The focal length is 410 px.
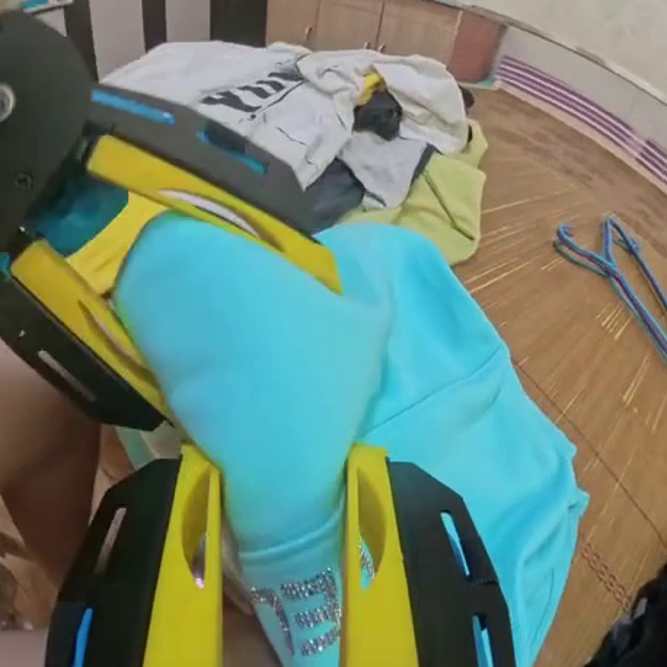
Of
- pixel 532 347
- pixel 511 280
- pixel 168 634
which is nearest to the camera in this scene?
pixel 168 634

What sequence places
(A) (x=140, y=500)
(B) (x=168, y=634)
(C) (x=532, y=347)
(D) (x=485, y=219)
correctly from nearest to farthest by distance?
(B) (x=168, y=634), (A) (x=140, y=500), (C) (x=532, y=347), (D) (x=485, y=219)

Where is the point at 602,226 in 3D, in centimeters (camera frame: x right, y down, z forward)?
(53.2, -24.1, 73.7)

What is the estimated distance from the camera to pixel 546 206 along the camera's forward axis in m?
0.704

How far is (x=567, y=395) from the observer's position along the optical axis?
365mm

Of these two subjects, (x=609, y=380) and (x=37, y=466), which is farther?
(x=609, y=380)

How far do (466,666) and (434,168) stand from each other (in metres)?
0.541

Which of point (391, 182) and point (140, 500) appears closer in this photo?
point (140, 500)

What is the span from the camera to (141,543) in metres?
0.069

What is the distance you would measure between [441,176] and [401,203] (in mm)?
72

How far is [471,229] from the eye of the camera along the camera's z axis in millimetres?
488

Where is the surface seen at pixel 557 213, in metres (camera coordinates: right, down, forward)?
(0.403, -0.235, 0.696)

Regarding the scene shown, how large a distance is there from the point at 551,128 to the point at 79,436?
5.542ft

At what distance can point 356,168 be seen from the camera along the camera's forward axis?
50.2 centimetres

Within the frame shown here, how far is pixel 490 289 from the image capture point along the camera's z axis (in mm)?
448

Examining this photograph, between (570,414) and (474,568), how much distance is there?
0.338 metres

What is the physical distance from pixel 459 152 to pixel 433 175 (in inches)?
2.82

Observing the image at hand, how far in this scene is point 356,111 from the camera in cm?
52.1

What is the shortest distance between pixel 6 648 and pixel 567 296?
635mm

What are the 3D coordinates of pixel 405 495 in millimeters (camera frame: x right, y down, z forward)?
(18, 37, 91)

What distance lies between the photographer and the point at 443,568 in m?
0.072

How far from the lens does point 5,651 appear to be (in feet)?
0.388
